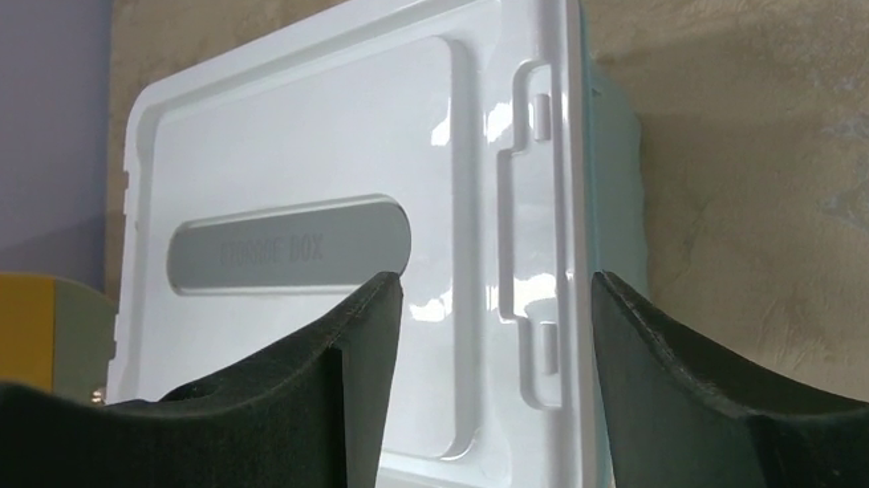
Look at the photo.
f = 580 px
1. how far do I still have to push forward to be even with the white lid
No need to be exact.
about 4 inches
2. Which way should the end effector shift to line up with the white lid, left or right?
left
